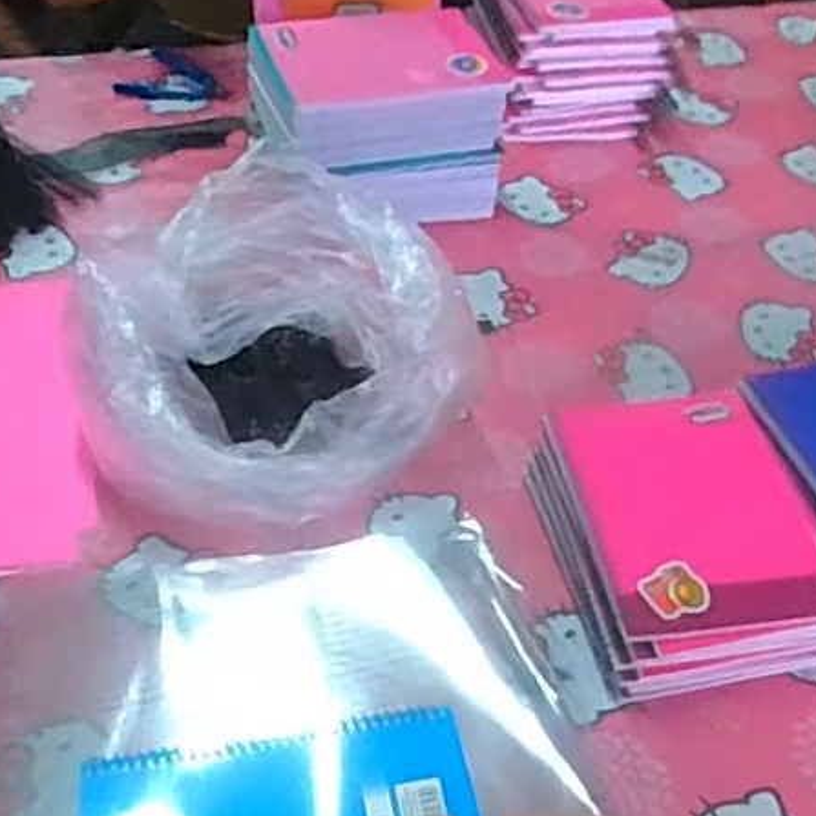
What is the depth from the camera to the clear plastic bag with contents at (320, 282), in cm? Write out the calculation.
Edges: (66, 328), (478, 328)
Real span across the view: about 29.4 cm
Span in pixels = 478 - 66 = 412 px
Focal length: about 1060 px
Depth = focal length * real span / span in pixels = 1060 * 29.4 / 412 = 75.6 cm
